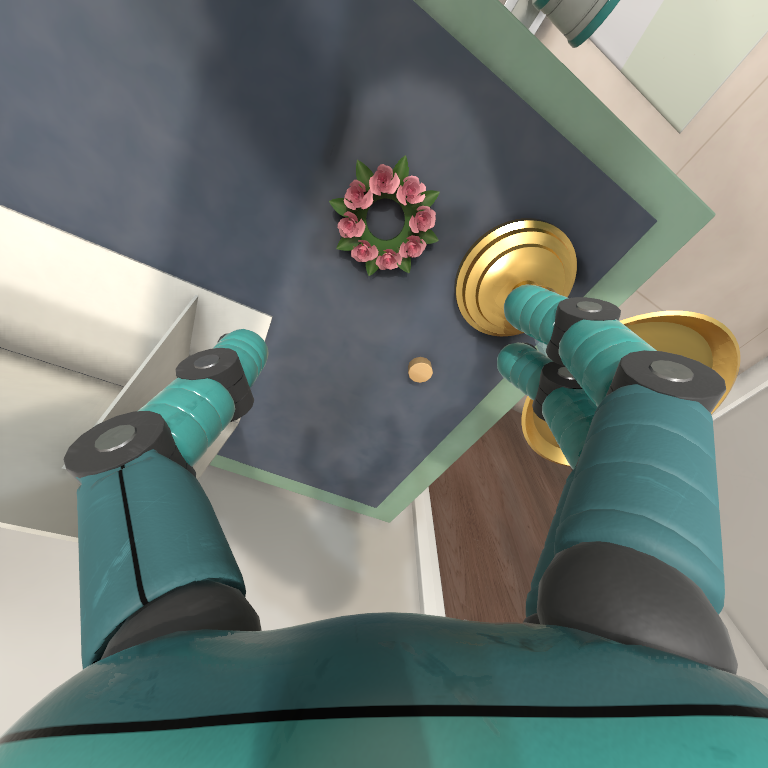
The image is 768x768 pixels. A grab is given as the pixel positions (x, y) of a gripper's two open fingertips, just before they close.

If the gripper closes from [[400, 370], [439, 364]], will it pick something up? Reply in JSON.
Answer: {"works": true}

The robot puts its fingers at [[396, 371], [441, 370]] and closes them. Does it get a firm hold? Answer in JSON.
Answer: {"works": true}

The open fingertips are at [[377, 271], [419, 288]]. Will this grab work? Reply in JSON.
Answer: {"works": false, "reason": "finger_hits_object"}

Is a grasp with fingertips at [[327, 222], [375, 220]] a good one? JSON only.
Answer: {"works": true}

